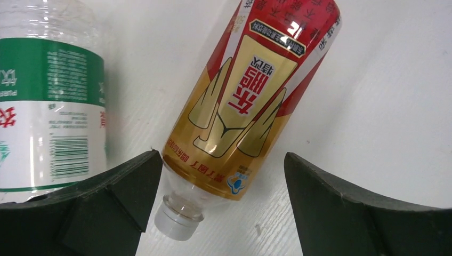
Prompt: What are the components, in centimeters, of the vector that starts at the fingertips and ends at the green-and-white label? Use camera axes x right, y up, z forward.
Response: (-10.4, 3.9, -0.9)

